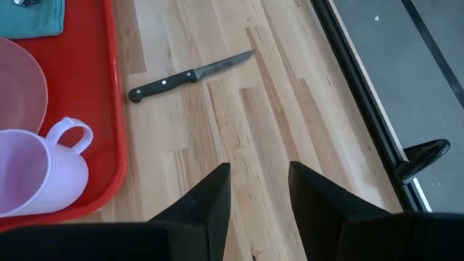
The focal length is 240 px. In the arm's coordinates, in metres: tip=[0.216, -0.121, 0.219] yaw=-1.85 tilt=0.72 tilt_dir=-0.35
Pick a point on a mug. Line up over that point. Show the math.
Mug: at (59, 165)
Where the gripper would land: (232, 203)
Error right in the image ≈ -0.188 m
Error up in the image ≈ 0.030 m
Image right, in the arm's axes = (cos(yaw), sin(yaw)) = (cos(-1.85), sin(-1.85)) = (-0.276, -0.961)
Image up, in the arm's axes = (-sin(yaw), cos(yaw)) = (0.961, -0.276)
Move = error right × image right + error up × image up = -0.188 × (-0.276, -0.961) + 0.030 × (0.961, -0.276) = (0.081, 0.172) m
Goal = tip + move = (0.216, -0.121) + (0.081, 0.172) = (0.297, 0.051) m
Length of the move = √(0.081² + 0.172²) = 0.190 m
Lined up before the move (within 0.02 m)? 0.190 ≥ 0.02, so no
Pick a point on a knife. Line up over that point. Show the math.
Knife: at (192, 75)
Where the gripper would land: (232, 203)
Error right in the image ≈ -0.066 m
Error up in the image ≈ 0.188 m
Image right, in the arm's axes = (cos(yaw), sin(yaw)) = (cos(-1.85), sin(-1.85)) = (-0.276, -0.961)
Image up, in the arm's axes = (-sin(yaw), cos(yaw)) = (0.961, -0.276)
Move = error right × image right + error up × image up = -0.066 × (-0.276, -0.961) + 0.188 × (0.961, -0.276) = (0.199, 0.012) m
Goal = tip + move = (0.216, -0.121) + (0.199, 0.012) = (0.415, -0.109) m
Length of the move = √(0.199² + 0.012²) = 0.199 m
Lined up before the move (within 0.02 m)? 0.199 ≥ 0.02, so no
